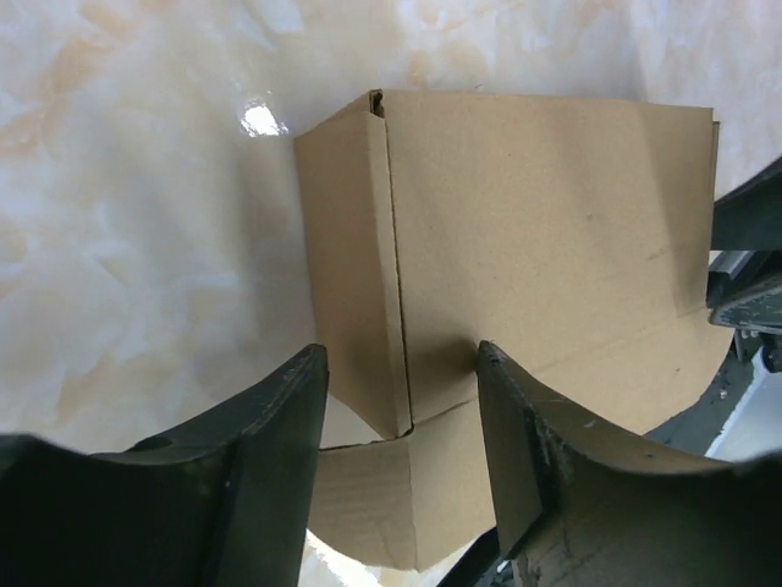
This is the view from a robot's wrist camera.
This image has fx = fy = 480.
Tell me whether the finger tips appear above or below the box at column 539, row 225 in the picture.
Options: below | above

below

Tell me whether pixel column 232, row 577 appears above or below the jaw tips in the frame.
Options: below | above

below

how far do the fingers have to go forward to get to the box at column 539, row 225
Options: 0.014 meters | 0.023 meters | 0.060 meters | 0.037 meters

0.037 meters

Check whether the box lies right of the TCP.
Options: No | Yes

Yes

